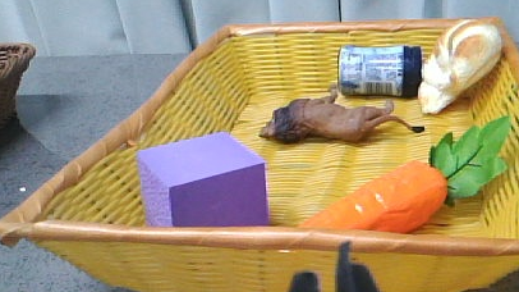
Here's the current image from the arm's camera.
For a narrow frame that holds only half the photo, right or left, which half should go in so the carrot is excluded?
Answer:
Left.
After turning this image a quarter turn counterclockwise, is the purple block @ <202, 179> above or below the brown toy?
Answer:
Below.
Suppose the brown toy and the purple block @ <202, 179> were aligned directly in front of the lens, one behind the other. Which would be hidden, the purple block @ <202, 179> or the brown toy?
Answer:
The brown toy.
In a depth map coloured red for near and blue for far, would the purple block @ <202, 179> be redder than the brown toy?
Answer:
Yes.
If the picture loses rows of pixels from its bottom, does the carrot outlast the brown toy?
Answer:
No.
Sweeping your eyes right to left across the picture, which one do you see second, the brown toy or the purple block @ <202, 179>?
Answer:
The purple block.
